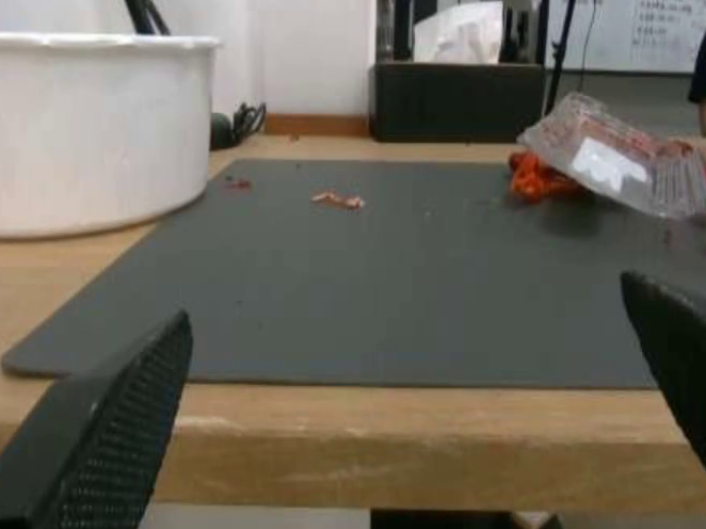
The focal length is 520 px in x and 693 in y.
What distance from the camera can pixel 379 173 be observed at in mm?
506

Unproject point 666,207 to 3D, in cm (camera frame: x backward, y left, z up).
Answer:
(-29.3, -17.9, 2.4)

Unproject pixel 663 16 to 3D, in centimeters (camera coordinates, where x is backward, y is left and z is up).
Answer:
(-242.8, -147.6, 88.4)

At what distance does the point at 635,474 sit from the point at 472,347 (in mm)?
69

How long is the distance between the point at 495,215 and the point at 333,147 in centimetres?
30.8

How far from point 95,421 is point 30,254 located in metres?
0.28

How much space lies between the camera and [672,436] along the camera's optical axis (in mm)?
167

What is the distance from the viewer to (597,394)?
0.19 m

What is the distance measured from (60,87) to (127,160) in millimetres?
51

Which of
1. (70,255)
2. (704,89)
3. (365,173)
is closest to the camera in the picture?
(70,255)

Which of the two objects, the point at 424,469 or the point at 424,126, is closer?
the point at 424,469

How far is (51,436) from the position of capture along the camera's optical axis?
0.08 metres

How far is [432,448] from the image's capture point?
0.555 feet

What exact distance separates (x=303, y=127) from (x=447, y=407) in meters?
0.61

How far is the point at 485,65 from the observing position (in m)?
0.68

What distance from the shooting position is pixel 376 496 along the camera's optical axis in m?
0.17

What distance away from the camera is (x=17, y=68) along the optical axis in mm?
289

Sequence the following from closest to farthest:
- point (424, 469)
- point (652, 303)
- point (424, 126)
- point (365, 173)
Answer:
1. point (652, 303)
2. point (424, 469)
3. point (365, 173)
4. point (424, 126)

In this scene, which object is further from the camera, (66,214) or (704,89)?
(704,89)

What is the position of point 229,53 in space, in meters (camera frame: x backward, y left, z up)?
(-0.775, 0.183, 0.235)

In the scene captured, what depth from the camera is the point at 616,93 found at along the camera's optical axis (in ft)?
8.84

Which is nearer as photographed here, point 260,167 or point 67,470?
point 67,470

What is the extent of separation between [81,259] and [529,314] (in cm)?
25.1
